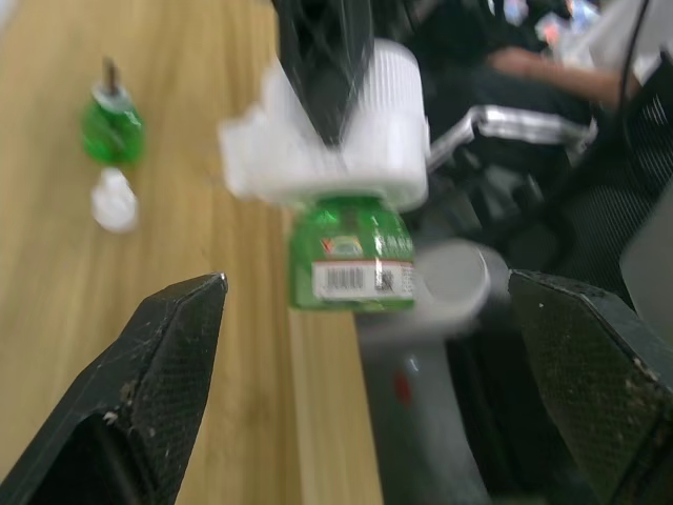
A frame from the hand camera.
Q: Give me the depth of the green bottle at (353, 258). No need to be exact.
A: about 13 cm
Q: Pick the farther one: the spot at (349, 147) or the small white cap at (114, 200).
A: the small white cap at (114, 200)
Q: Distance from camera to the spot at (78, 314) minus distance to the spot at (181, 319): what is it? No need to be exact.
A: about 18 cm
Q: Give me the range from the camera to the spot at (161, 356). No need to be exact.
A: about 7 cm
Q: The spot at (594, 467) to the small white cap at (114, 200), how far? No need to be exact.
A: about 29 cm
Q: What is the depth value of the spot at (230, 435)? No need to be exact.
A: about 25 cm
